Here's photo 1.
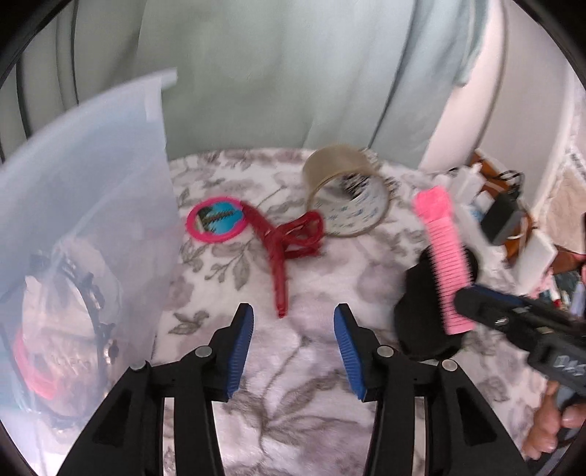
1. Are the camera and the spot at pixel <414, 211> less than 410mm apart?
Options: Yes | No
Yes
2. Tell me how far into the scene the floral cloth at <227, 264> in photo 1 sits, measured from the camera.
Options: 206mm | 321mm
206mm
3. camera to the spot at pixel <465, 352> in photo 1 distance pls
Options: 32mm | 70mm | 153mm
153mm
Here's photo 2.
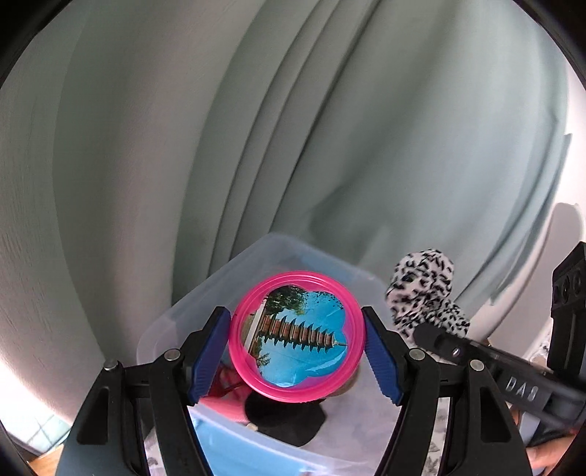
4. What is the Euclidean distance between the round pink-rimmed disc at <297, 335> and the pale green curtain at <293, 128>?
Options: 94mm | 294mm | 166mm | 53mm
294mm
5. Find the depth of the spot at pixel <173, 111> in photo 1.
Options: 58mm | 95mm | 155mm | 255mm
255mm
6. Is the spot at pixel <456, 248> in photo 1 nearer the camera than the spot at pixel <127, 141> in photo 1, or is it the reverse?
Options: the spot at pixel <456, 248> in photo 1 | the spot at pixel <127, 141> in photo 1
the spot at pixel <127, 141> in photo 1
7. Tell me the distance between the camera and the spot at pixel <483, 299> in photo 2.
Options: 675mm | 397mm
397mm
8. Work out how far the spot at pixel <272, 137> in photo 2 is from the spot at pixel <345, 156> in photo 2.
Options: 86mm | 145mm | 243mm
145mm
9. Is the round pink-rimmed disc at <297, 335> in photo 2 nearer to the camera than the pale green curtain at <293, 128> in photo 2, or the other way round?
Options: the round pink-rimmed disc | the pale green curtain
the round pink-rimmed disc
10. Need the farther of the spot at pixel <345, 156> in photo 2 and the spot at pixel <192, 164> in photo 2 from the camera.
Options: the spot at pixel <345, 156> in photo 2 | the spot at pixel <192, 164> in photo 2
the spot at pixel <345, 156> in photo 2
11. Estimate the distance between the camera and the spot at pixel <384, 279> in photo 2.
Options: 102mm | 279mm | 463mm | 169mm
463mm
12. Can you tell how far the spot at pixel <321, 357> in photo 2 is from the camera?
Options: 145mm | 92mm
92mm
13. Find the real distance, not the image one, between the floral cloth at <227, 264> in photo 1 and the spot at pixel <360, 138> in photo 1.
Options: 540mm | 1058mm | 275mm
275mm
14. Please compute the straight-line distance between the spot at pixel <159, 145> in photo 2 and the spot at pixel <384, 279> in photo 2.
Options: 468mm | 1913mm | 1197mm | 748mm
468mm
